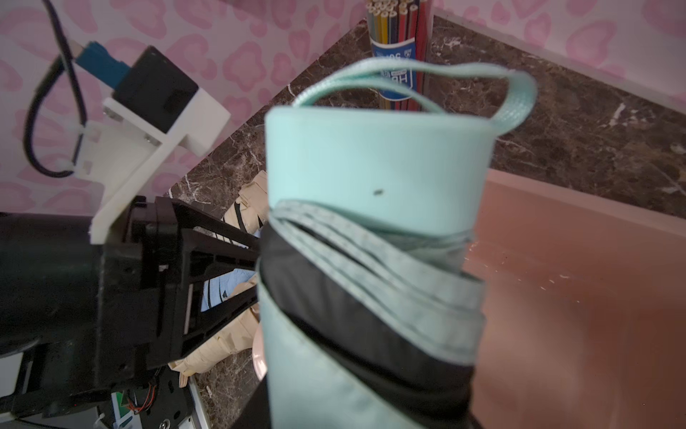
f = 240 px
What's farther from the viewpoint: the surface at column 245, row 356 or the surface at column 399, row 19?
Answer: That's the surface at column 245, row 356.
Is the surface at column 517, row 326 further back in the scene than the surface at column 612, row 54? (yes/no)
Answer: No.
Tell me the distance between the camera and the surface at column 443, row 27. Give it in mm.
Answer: That's 464 millimeters.
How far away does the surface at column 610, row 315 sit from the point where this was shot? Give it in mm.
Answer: 243 millimeters.
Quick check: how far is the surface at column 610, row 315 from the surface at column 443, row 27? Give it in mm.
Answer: My estimate is 493 millimeters.
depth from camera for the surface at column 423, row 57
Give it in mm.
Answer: Roughly 267 millimeters.
